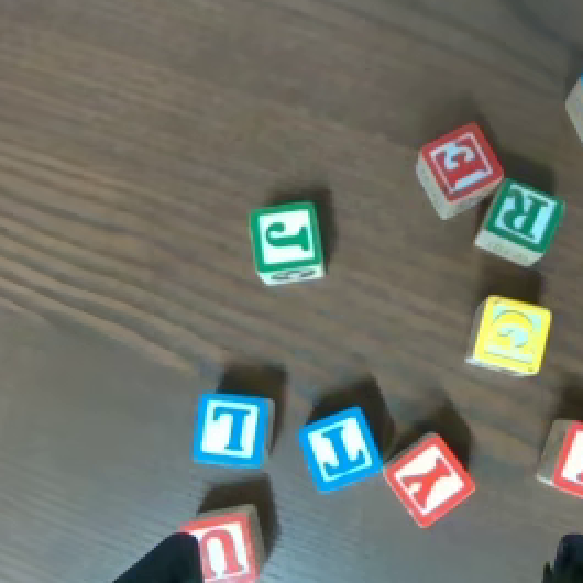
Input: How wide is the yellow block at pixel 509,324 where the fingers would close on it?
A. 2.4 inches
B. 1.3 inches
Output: B. 1.3 inches
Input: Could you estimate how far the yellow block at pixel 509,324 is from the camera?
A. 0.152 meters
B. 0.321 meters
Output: B. 0.321 meters
